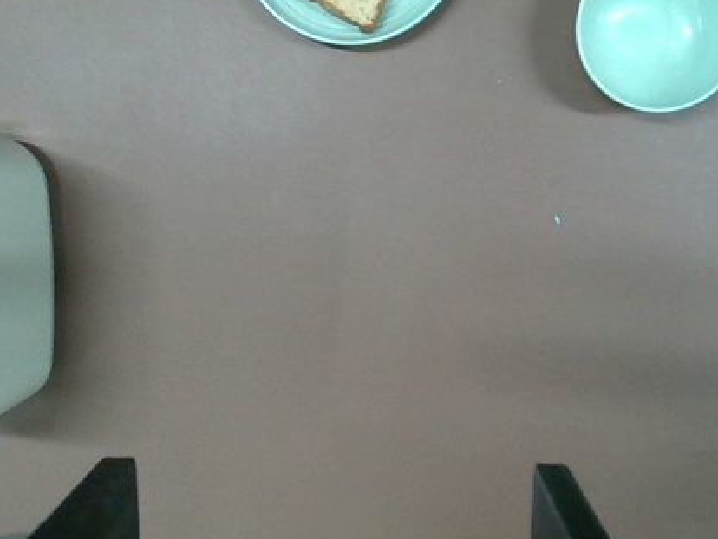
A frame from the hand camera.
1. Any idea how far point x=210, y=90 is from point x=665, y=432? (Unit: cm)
Around 52.7 centimetres, point to point.
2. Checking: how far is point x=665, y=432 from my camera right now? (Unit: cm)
About 62.5 centimetres from the camera.
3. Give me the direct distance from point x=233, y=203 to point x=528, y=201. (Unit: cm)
It's about 27.0 centimetres.
